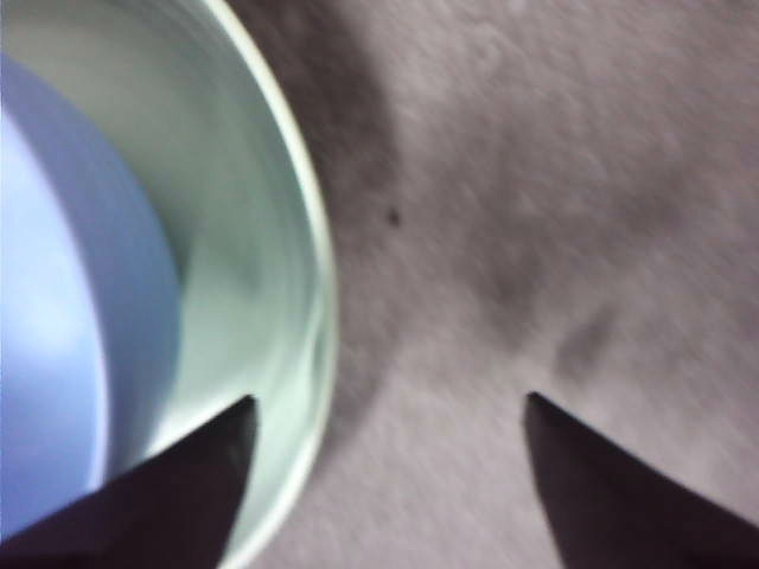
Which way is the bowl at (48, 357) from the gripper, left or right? The bowl at (48, 357)? left.
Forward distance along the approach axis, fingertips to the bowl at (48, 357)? The bowl at (48, 357) is 37 millimetres ahead.
